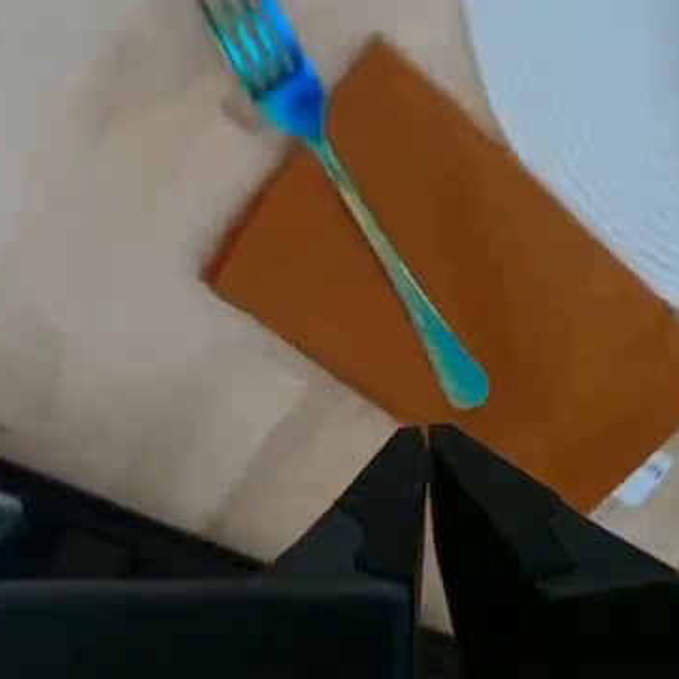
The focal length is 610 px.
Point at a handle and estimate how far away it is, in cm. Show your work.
Pixel: (457, 370)
Edges: (320, 142), (478, 406)
Span in pixels = sqrt((478 - 320)^2 + (406 - 142)^2) = 308 px
Physical span: about 13.1 cm
Depth = focal length * physical span / span in pixels = 610 * 13.1 / 308 = 25.9 cm
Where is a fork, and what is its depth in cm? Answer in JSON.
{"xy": [257, 38], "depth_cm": 20.8}
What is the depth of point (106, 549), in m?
0.252
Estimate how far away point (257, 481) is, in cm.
27.9
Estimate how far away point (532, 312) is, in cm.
26.4
